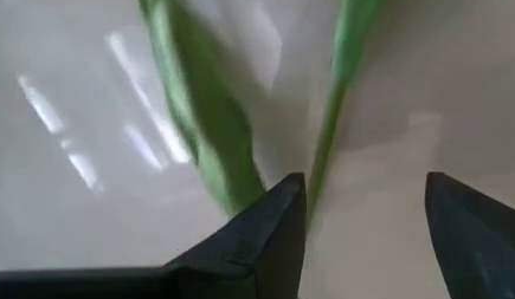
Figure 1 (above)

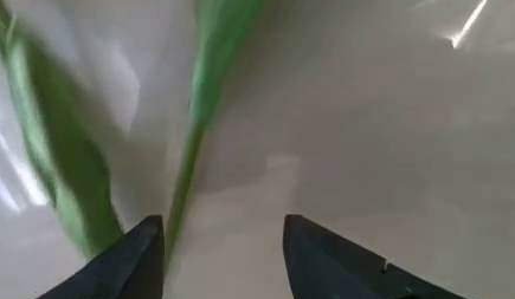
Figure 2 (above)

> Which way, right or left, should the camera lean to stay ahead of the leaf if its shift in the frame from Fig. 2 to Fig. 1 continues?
right
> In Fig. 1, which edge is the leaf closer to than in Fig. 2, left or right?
right
